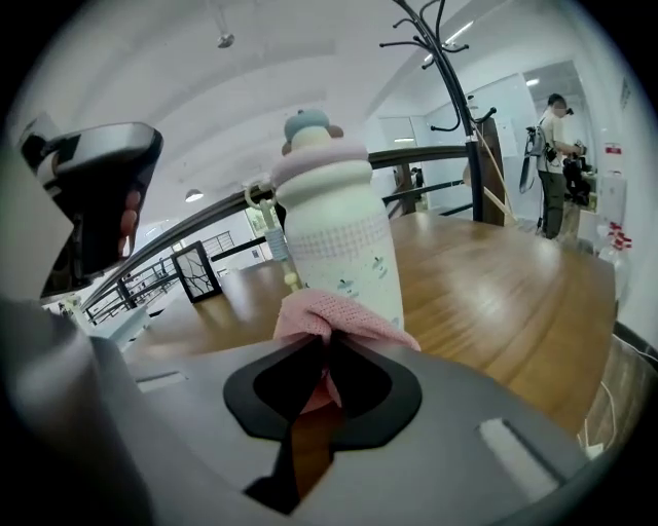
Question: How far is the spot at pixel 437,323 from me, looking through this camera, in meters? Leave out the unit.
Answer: 0.136

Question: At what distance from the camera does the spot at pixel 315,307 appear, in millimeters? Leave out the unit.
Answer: 100

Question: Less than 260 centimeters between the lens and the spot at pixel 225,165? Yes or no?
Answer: no

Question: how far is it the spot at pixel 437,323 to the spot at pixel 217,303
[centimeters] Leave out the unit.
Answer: 43.6

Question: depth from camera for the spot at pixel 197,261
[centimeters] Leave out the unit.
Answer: 34.9

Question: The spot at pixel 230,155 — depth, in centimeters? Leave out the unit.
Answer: 387.5

